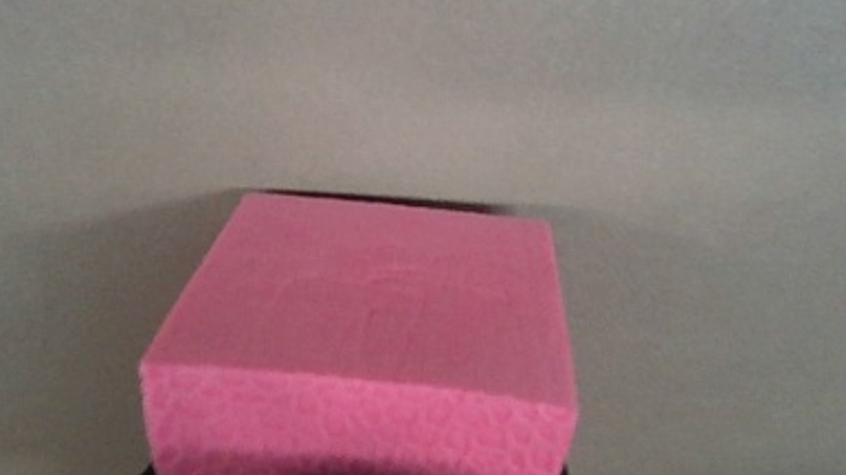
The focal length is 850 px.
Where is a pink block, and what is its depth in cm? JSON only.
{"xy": [359, 390], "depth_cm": 11.2}
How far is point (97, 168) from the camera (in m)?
0.17
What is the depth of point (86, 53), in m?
0.16
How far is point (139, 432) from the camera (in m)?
0.19
